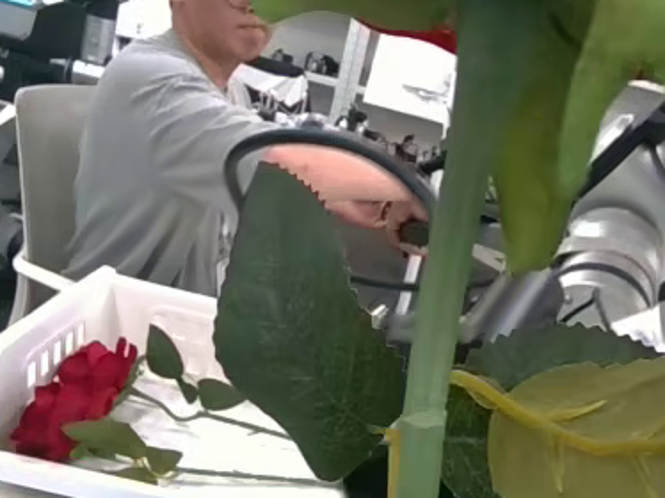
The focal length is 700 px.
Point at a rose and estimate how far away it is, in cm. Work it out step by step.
Location: (93, 381)
Edges: (25, 454), (125, 342)
Apparent size = √((125 - 25)² + (454 - 342)²) = 150 px
Actual size ≈ 14.4 cm
Distance = focal length × actual size / apparent size = 700 × 14.4 / 150 = 67.2 cm
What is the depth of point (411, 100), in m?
2.937
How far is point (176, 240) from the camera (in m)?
1.046
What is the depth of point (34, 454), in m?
0.602
